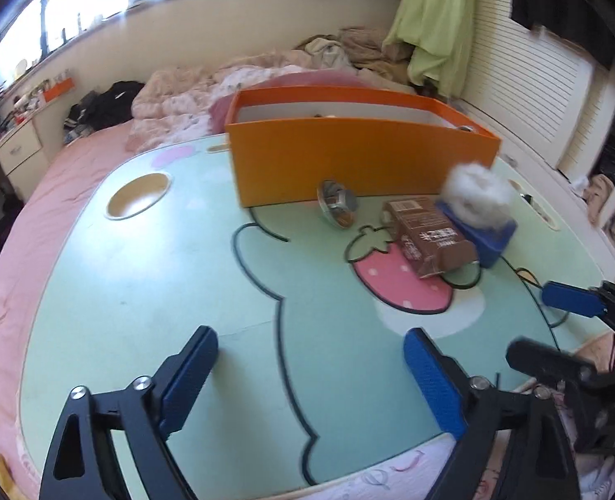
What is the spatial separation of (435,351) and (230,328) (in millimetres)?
98

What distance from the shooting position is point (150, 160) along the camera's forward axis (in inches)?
10.38

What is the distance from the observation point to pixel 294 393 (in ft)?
0.328

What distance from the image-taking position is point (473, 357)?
4.24 inches

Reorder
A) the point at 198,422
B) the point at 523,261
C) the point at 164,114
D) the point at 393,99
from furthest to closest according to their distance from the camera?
the point at 164,114, the point at 393,99, the point at 523,261, the point at 198,422

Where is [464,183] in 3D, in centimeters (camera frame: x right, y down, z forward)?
(10.5, -4.6, 14.3)

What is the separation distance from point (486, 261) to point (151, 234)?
0.817 ft

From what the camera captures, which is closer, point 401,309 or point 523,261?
point 401,309

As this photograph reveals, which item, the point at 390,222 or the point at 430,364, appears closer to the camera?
the point at 430,364

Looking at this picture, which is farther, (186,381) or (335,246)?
(335,246)

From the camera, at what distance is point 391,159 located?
0.175 meters

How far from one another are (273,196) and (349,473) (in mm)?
177

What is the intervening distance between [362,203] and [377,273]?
0.069 metres

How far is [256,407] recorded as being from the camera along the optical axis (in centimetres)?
9.5

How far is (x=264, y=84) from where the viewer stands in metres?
0.394

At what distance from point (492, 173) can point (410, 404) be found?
0.167 meters

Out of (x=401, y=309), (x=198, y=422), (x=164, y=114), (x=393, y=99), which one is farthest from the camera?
(x=164, y=114)

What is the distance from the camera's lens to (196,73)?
85.5 centimetres

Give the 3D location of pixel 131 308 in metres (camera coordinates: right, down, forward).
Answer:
(-0.108, 0.035, 0.125)

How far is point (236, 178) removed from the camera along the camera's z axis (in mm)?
167

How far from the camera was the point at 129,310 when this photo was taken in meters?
0.124

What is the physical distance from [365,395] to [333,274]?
7.1cm

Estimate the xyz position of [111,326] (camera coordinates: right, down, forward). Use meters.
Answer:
(-0.120, 0.045, 0.116)
